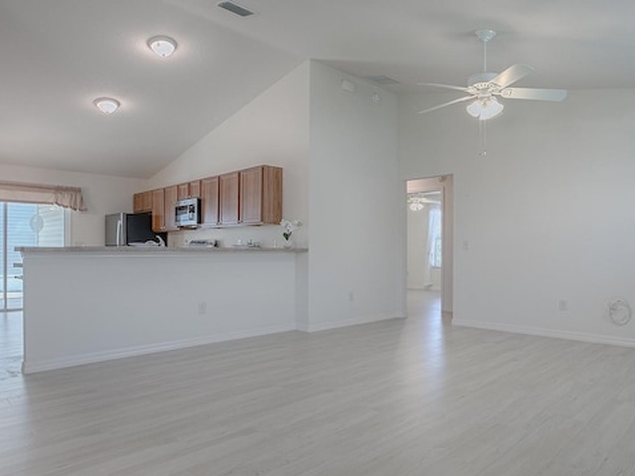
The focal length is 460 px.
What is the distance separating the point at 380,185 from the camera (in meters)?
6.67

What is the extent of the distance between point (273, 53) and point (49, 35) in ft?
7.24

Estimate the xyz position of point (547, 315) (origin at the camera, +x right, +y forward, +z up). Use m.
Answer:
(2.81, 5.29, -0.95)

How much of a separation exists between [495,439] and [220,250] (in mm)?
3540

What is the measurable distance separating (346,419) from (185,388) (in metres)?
1.33

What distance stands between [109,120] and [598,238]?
650 cm

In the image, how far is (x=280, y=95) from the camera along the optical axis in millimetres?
6144

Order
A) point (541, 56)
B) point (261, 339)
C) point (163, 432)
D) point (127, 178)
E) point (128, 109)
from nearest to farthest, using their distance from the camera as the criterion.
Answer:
point (163, 432) < point (541, 56) < point (261, 339) < point (128, 109) < point (127, 178)

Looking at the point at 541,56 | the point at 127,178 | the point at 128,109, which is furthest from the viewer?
the point at 127,178

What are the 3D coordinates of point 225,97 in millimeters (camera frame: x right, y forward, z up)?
(-1210, 6418, 1872)

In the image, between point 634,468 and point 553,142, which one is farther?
point 553,142

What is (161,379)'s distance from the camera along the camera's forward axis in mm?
3646

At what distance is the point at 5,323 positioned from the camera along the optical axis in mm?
6719

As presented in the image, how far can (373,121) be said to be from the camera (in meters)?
6.59

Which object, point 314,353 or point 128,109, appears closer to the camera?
point 314,353

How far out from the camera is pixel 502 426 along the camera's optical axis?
8.25 ft

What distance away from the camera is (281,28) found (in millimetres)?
4809

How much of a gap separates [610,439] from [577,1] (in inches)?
111

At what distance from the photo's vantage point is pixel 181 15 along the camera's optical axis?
466 cm

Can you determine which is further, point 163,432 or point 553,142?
point 553,142

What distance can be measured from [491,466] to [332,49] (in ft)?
15.0

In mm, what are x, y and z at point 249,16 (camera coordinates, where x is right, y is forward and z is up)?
(-630, 4591, 2107)

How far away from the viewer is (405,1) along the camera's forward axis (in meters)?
3.68
